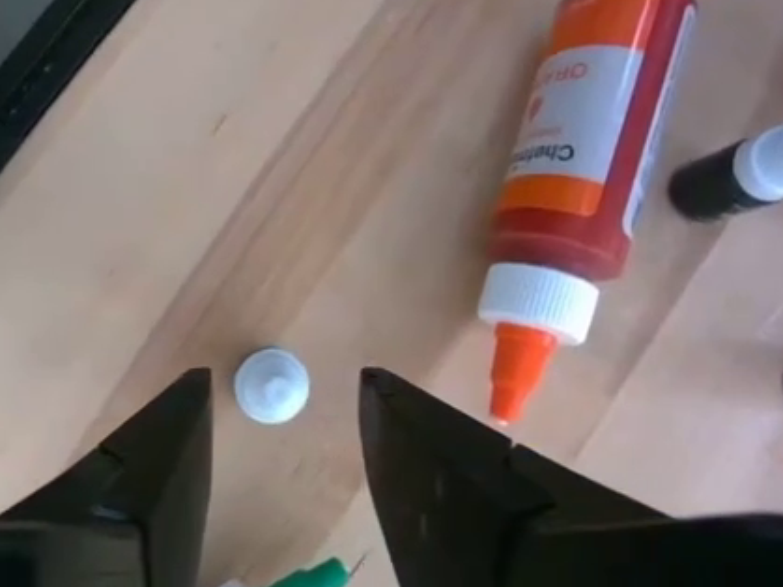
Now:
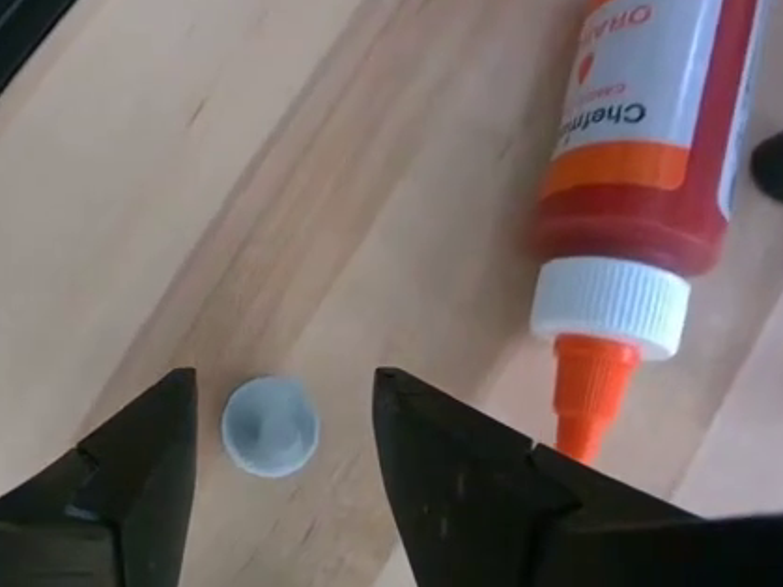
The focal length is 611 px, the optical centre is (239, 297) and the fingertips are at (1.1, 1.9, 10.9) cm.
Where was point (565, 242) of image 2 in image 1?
[507, 250]
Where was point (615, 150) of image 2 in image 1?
[549, 181]
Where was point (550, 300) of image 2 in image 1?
[493, 295]
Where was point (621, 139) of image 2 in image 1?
[554, 173]
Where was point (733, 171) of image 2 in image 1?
[638, 201]
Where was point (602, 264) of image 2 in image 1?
[533, 270]
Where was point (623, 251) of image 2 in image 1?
[549, 261]
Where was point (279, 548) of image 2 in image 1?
[274, 479]
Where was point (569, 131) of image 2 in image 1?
[517, 161]
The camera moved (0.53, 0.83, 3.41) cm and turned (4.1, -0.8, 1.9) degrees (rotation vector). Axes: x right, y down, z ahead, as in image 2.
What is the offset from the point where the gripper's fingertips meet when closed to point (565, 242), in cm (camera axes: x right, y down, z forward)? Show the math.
Match in image 1: (507, 250)
Lens distortion: small
Corrected for the turn = (507, 250) rotated by (-4.1, 0.8, -1.9) degrees = (515, 285)
Parallax in x = 515 - 565 = -50 px
Pixels from centre = 515 - 239 = 276 px
Depth = (focal length * move right - pixels from centre * move ahead) / parallax = (611 * 0.53 - 276 * 3.41) / (-50) = (323.83 - 941.16) / (-50) = -617.33 / (-50) = 12.3 cm
Right of the camera = (x - centre x) * depth / focal length = (565 - 239) * 12.3 / 611 = 6.6 cm
Down from the camera = (y - centre y) * depth / focal length = (242 - 297) * 12.3 / 611 = -1.1 cm
Offset = (right, down, depth) - fingertips = (6.6, -1.1, 12.3) - (1.1, 1.9, 10.9) = (5.5, -3.0, 1.4) cm
If I closed now, would that point be between the fingertips? no
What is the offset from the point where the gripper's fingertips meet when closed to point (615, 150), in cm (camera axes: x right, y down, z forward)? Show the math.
Match in image 1: (549, 181)
Lens distortion: small
Corrected for the turn = (549, 181) rotated by (-4.1, 0.8, -1.9) degrees = (553, 215)
Parallax in y = 215 - 150 = 65 px
Pixels from centre = 215 - 297 = -82 px
Depth = (focal length * move down - pixels from centre * move ahead) / parallax = (611 * 0.83 - (-82) * 3.41) / 65 = (507.13 - (-279.62)) / 65 = 786.75 / 65 = 12.1 cm
Right of the camera: about 7.6 cm
Down from the camera: about -2.9 cm
Offset = (right, down, depth) - fingertips = (7.6, -2.9, 12.1) - (1.1, 1.9, 10.9) = (6.5, -4.8, 1.2) cm
If I closed now, would that point be between the fingertips? no
